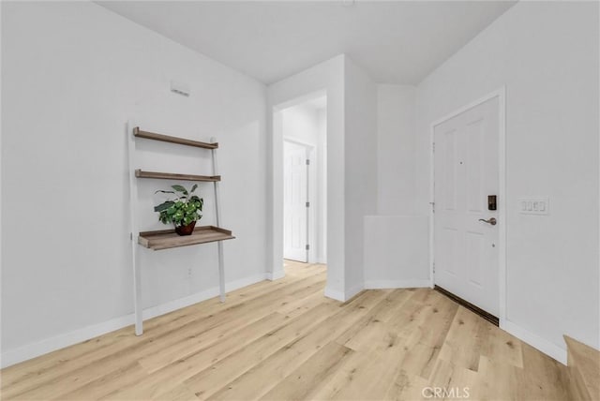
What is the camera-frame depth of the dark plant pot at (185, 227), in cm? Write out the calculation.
Edge pixels: (174, 230), (196, 223)
Physical size parallel to the image plane ≈ 21.2 cm
Size in the image = √((196 − 174)² + (230 − 223)²) = 23 px
Focal length ≈ 260 px
Depth = focal length × physical size ÷ size in the image = 260 × 21.2 ÷ 23 = 239.7 cm
